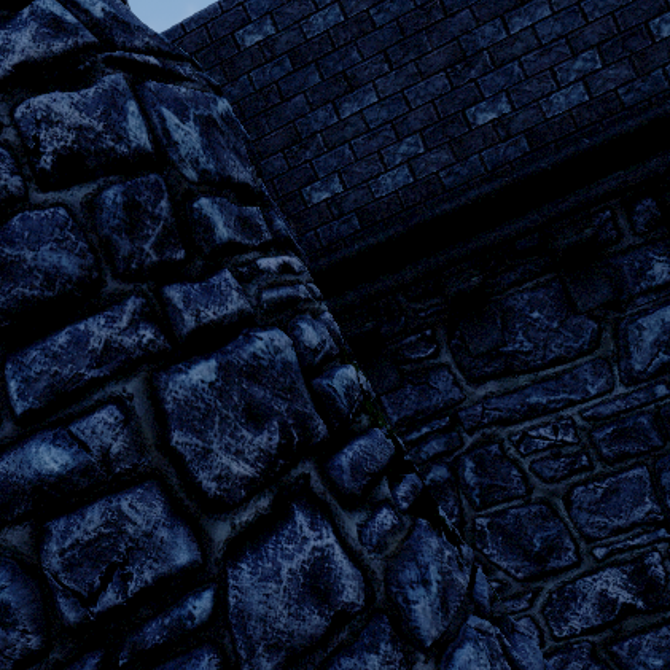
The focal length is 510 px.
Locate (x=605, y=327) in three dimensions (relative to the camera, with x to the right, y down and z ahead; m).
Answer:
(2.46, -0.07, 4.83)

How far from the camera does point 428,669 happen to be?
7.21ft

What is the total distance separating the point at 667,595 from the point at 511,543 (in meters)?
1.46

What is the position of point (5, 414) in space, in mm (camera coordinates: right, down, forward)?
(-1356, 327, 2003)

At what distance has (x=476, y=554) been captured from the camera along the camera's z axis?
5.00 meters

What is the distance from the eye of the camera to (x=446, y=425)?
498 cm

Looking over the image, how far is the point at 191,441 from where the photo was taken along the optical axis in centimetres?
204

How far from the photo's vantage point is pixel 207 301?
226 centimetres

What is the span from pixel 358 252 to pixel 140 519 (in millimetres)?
3059

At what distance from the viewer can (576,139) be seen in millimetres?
4333

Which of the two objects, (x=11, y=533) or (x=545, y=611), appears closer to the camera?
(x=11, y=533)

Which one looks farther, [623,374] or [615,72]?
[623,374]

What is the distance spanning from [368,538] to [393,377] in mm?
2544

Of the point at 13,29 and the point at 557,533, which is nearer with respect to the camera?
the point at 13,29

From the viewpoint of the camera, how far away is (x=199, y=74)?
291cm

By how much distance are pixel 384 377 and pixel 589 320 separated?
1.95 metres

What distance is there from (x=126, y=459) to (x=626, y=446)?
4.57m

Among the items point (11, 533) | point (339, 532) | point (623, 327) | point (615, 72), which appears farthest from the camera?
point (623, 327)

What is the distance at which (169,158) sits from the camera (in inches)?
94.2

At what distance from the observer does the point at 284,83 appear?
451 centimetres

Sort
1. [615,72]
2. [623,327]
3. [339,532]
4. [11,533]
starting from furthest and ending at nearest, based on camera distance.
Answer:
[623,327]
[615,72]
[339,532]
[11,533]

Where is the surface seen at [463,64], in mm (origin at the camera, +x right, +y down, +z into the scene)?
(1058, -2252, 4386)

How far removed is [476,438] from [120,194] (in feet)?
12.9
